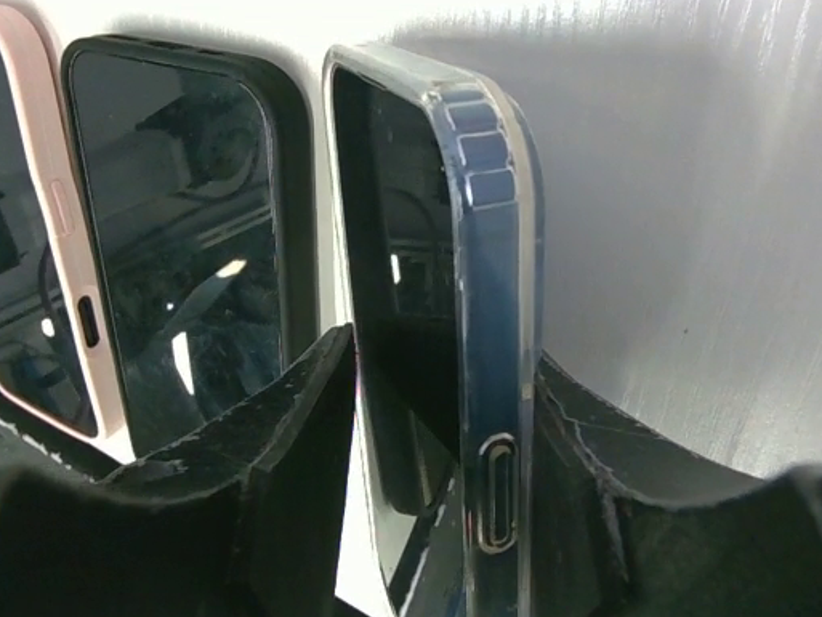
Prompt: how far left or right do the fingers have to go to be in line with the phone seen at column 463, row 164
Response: right by 0.2 inches

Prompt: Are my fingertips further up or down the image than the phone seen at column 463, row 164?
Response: down

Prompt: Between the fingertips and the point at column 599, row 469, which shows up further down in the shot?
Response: the point at column 599, row 469

